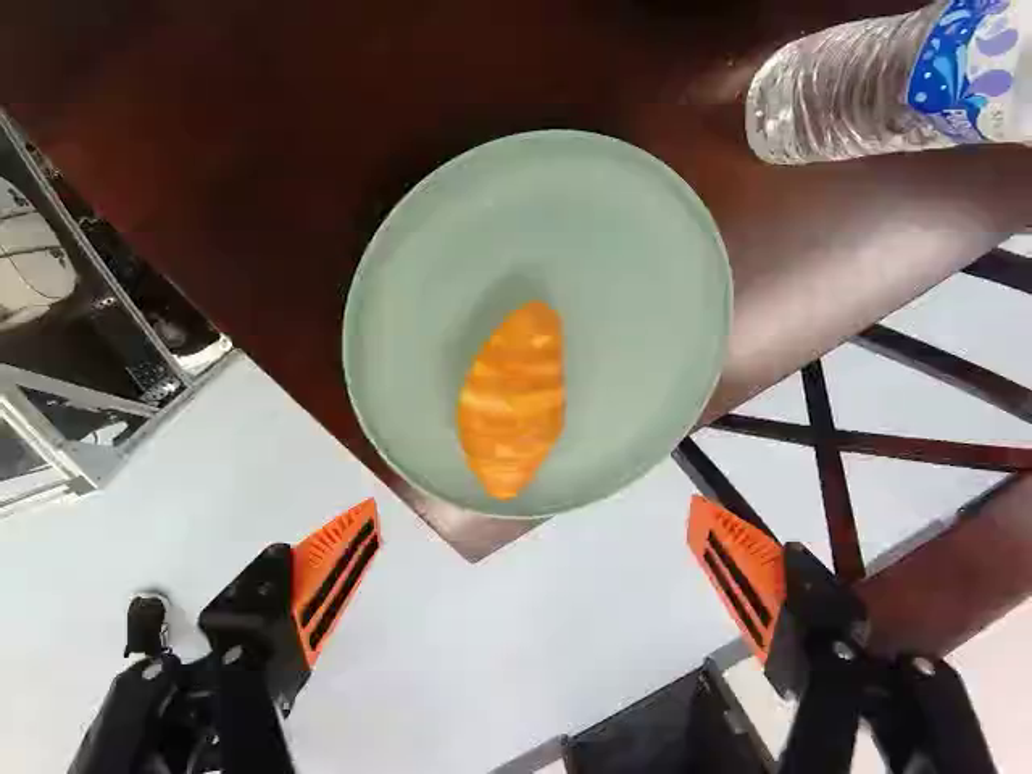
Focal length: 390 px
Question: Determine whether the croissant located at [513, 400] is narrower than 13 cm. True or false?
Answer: True

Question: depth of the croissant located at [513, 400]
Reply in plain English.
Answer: The croissant located at [513, 400] appears at a camera distance of 23 cm.

